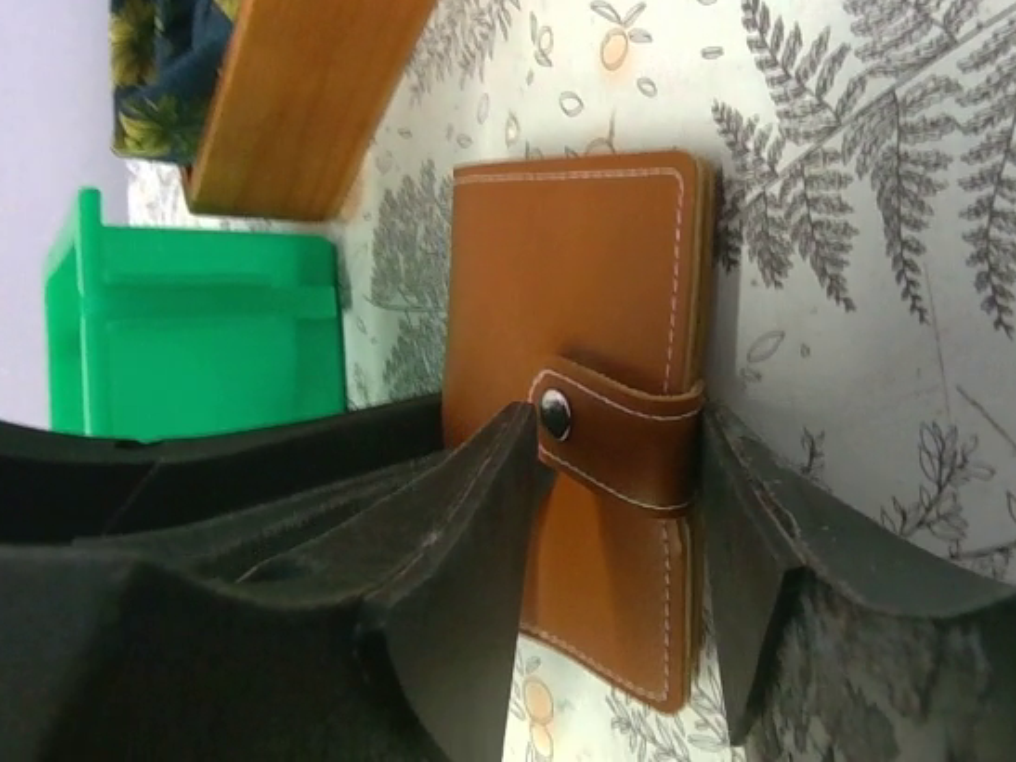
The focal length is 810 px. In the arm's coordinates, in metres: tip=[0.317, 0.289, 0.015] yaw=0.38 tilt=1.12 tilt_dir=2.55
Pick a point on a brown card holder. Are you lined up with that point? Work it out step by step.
Brown card holder: pixel (582, 231)
Going straight down, the gripper lands at: (616, 423)
Offset right in the picture ~ -0.012 m
Offset up in the picture ~ 0.036 m
Picture right, in the arm's axes = (cos(yaw), sin(yaw)) = (cos(0.38), sin(0.38)) = (0.929, 0.371)
Picture up, in the arm's axes = (-sin(yaw), cos(yaw)) = (-0.371, 0.929)
Move = offset right * picture right + offset up * picture up = -0.012 * (0.929, 0.371) + 0.036 * (-0.371, 0.929) = (-0.025, 0.029) m
Goal = tip + move = (0.317, 0.289) + (-0.025, 0.029) = (0.292, 0.318) m
Length of the move = sqrt((-0.025)**2 + 0.029**2) = 0.038 m
Lined up (within 0.02 m)? 0.038 >= 0.02, so no
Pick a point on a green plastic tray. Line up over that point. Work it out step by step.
Green plastic tray: pixel (188, 311)
Going straight down, the gripper lands at: (616, 423)
Offset right in the picture ~ -0.166 m
Offset up in the picture ~ 0.020 m
Picture right, in the arm's axes = (cos(yaw), sin(yaw)) = (cos(0.38), sin(0.38)) = (0.929, 0.371)
Picture up, in the arm's axes = (-sin(yaw), cos(yaw)) = (-0.371, 0.929)
Move = offset right * picture right + offset up * picture up = -0.166 * (0.929, 0.371) + 0.020 * (-0.371, 0.929) = (-0.162, -0.043) m
Goal = tip + move = (0.317, 0.289) + (-0.162, -0.043) = (0.155, 0.246) m
Length of the move = sqrt((-0.162)**2 + (-0.043)**2) = 0.168 m
Lined up to begin with (within 0.02 m)? 0.168 >= 0.02, so no
